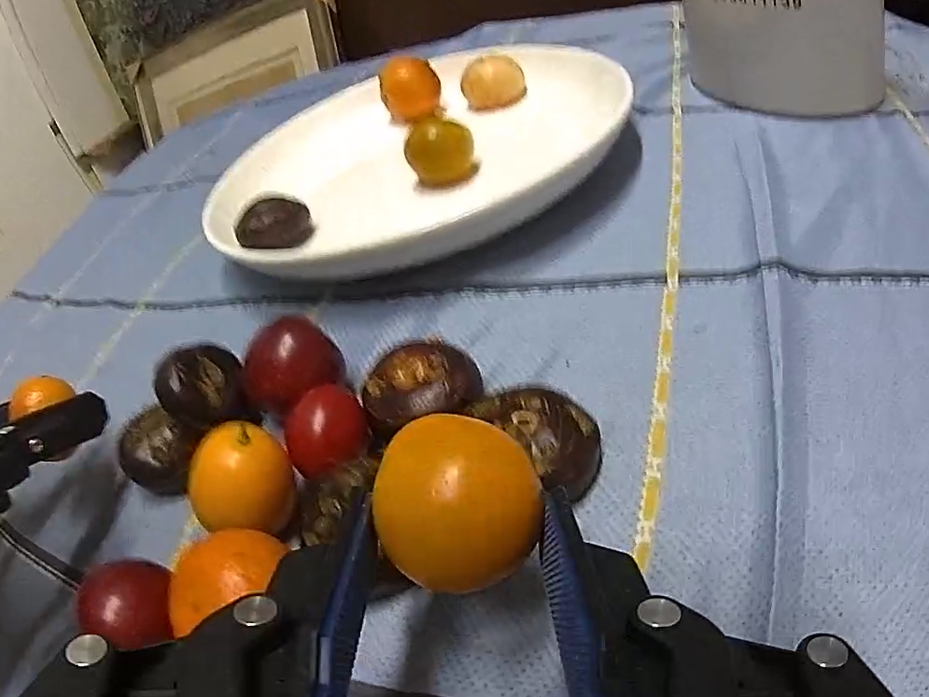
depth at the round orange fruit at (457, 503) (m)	0.109
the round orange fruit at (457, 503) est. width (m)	0.036
